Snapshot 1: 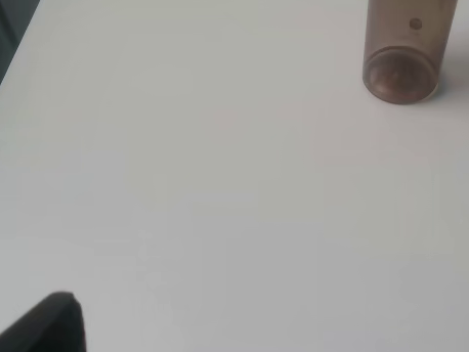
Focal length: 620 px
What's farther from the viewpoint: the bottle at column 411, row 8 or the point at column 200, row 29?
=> The point at column 200, row 29.
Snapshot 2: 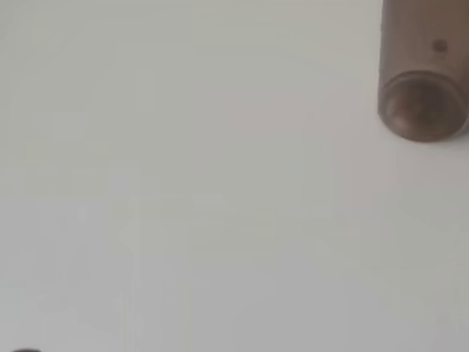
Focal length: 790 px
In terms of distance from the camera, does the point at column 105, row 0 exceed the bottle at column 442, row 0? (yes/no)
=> Yes.
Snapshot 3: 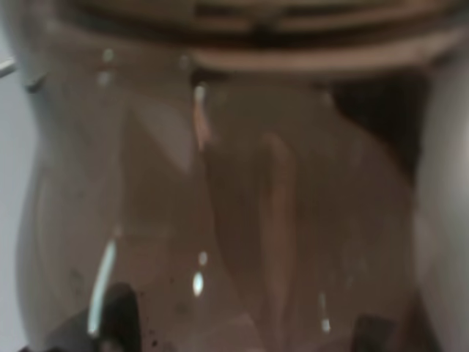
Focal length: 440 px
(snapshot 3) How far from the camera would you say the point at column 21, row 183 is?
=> 29.0 cm.
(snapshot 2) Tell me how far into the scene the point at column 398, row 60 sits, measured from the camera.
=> 47.7 cm.
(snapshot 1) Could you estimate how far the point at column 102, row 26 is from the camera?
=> 57.0 cm.
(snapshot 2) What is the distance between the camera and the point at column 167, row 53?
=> 58.1 cm.
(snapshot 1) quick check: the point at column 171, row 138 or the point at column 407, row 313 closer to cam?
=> The point at column 407, row 313.
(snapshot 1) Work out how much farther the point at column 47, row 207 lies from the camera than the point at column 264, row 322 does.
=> 6.1 cm.
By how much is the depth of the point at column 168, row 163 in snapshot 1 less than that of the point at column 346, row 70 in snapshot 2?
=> 9.6 cm.
